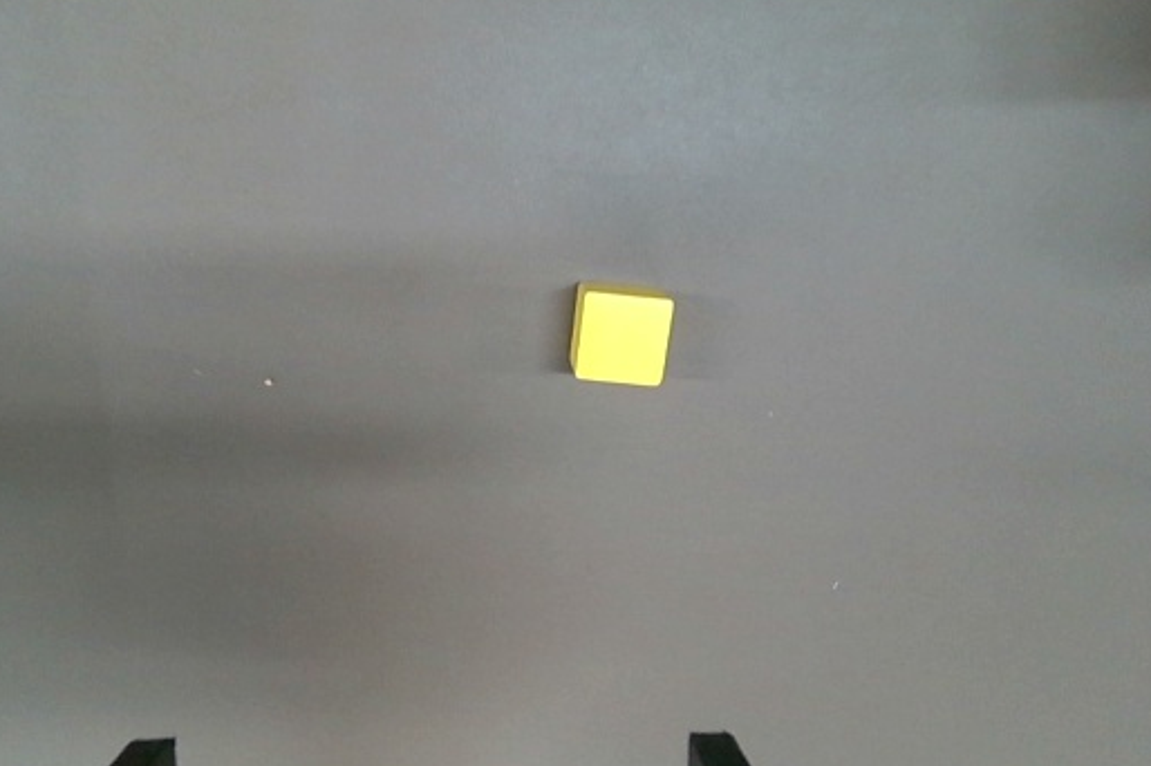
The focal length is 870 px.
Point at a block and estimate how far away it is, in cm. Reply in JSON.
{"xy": [621, 334], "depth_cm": 48.5}
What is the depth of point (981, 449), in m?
0.544
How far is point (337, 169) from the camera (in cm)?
50.4
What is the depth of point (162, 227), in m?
0.516
